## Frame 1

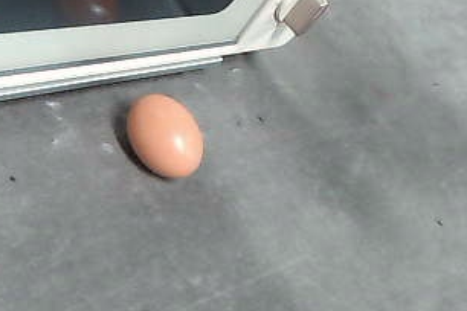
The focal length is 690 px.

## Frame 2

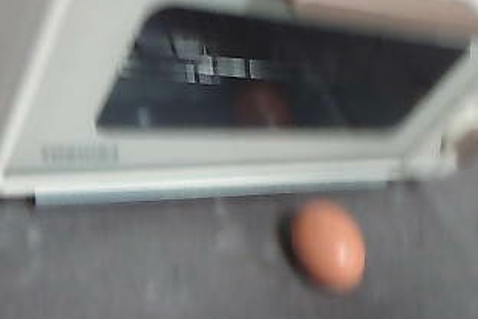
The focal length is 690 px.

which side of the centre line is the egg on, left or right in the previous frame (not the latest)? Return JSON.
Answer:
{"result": "left"}
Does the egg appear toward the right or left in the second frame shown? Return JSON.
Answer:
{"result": "right"}
